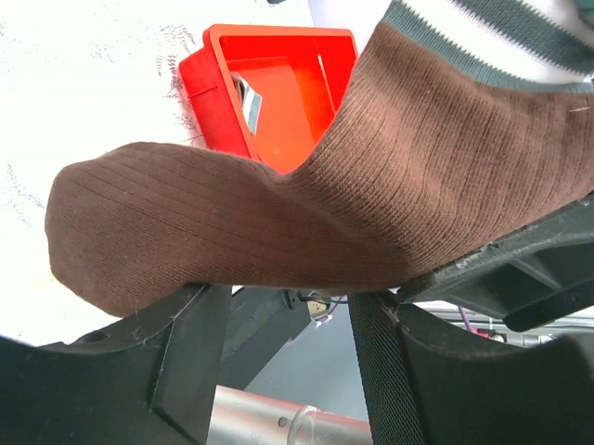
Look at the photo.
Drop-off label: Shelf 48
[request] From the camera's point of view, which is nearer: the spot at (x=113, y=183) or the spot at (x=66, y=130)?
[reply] The spot at (x=113, y=183)
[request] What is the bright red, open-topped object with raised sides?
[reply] It is a plastic bin.
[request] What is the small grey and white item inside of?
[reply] The red container
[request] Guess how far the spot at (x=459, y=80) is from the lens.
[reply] 0.089 meters
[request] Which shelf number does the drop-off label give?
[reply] The label gives shelf 48.
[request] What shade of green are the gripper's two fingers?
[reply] They aren't green; they're black.
